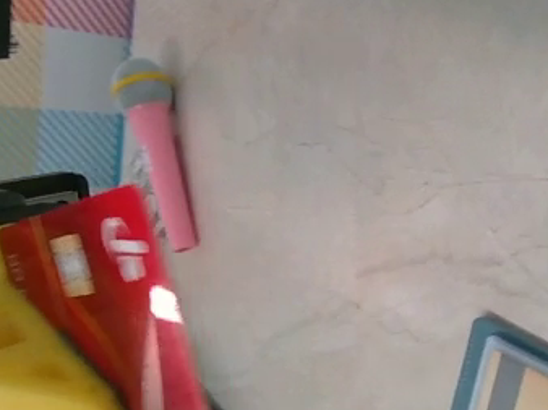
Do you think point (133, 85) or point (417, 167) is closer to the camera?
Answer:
Point (417, 167)
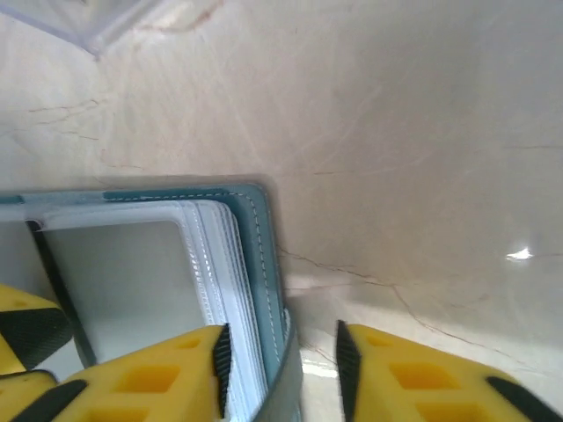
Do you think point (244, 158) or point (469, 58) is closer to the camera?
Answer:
Point (469, 58)
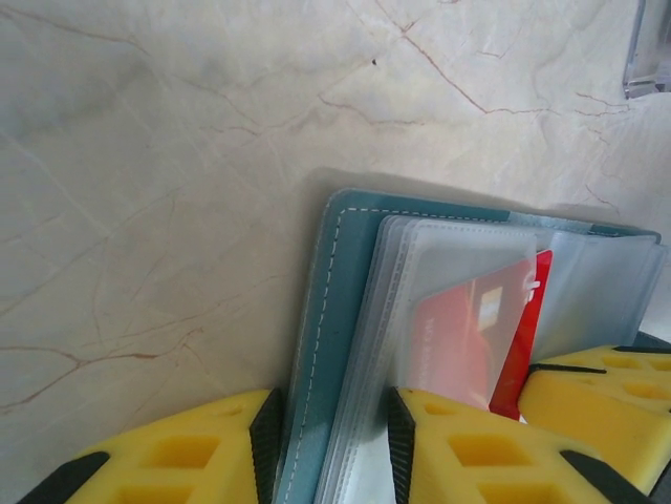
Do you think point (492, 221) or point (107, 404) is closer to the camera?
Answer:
Point (107, 404)
